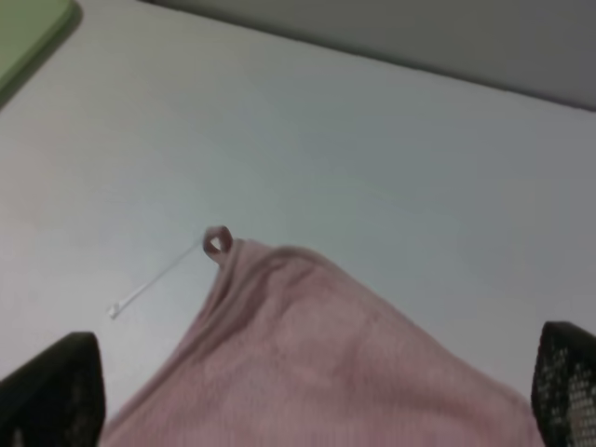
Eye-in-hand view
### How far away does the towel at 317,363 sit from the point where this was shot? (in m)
That's 0.276 m.

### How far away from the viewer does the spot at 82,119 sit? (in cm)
It's 43.8 cm away.

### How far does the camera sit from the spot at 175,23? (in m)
The depth is 0.490 m.

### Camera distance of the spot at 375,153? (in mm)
It's roughly 408 mm from the lens.

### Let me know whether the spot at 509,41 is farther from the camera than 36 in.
no

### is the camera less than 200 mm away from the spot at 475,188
no

